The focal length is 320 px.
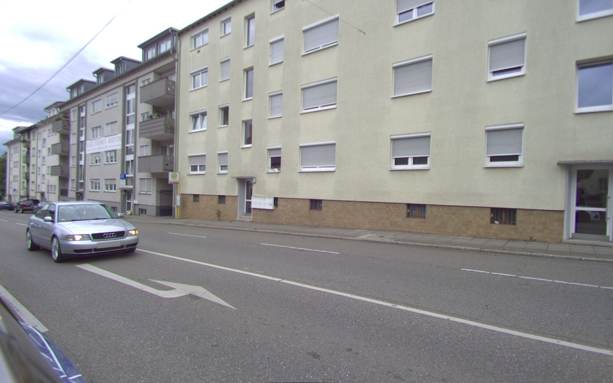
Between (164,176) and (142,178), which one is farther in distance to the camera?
(142,178)

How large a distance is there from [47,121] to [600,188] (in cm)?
5888

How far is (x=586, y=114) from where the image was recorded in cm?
934

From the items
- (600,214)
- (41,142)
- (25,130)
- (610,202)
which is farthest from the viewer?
(25,130)

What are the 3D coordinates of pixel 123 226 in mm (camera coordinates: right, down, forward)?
(-4804, 946, 8599)

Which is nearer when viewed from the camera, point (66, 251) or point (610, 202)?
point (66, 251)

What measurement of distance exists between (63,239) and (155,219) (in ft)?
57.7

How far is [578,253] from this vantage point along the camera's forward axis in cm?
798

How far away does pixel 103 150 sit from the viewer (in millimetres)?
32865

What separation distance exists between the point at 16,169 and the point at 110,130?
4351cm

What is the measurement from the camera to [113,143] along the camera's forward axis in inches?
1234

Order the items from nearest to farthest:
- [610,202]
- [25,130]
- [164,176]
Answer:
[610,202], [164,176], [25,130]

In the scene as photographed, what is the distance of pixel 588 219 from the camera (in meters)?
10.7

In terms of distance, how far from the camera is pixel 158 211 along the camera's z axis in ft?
85.2

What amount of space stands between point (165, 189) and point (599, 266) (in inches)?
1040

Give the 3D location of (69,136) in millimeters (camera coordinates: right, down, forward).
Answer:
(-28952, -6581, 39776)

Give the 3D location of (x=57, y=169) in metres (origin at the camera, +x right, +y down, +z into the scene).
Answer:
(-30.28, -2.48, 39.55)

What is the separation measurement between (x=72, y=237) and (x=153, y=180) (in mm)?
19596

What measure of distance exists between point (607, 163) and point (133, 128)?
103 feet

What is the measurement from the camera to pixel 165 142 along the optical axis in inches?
1031

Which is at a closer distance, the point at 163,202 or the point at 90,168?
the point at 163,202

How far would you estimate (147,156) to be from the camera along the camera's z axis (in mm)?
26911

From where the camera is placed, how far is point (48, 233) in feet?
25.0
